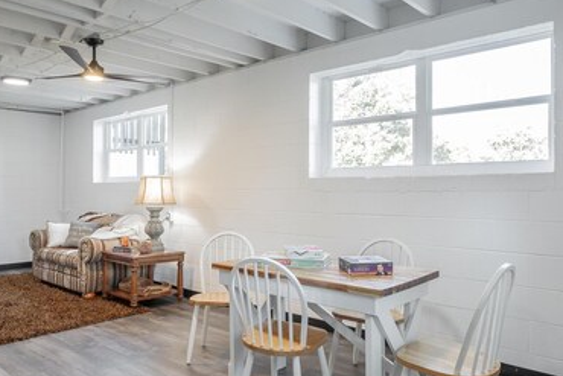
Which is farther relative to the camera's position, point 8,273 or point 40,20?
point 8,273

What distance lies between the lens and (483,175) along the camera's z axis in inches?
123

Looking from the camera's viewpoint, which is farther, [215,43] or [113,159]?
[113,159]

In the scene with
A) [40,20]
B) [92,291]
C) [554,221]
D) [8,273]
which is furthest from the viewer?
[8,273]

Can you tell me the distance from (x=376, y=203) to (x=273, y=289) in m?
1.37

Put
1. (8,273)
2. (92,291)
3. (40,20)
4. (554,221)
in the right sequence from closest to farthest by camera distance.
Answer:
1. (554,221)
2. (40,20)
3. (92,291)
4. (8,273)

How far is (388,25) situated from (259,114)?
1376 mm

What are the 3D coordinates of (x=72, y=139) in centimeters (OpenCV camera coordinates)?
(-320, -74, 693)

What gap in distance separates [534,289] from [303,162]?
6.38ft

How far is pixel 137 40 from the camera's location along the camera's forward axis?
3.86 metres

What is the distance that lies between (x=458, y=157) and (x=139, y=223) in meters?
3.56

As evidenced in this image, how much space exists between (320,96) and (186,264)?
7.75ft

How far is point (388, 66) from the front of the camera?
148 inches

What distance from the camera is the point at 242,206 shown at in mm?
4515

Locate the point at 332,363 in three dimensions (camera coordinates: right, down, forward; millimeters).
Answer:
(299, 1052, 2787)

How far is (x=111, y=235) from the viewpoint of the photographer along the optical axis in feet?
16.6

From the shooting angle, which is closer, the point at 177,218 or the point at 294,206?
the point at 294,206

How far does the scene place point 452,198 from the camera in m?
3.25

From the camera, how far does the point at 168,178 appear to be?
16.4ft

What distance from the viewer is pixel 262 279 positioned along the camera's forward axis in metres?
2.40

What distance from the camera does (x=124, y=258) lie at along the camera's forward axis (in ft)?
14.9

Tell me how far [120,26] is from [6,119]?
4012mm

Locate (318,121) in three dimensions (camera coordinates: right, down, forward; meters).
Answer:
(0.31, -0.57, 4.08)
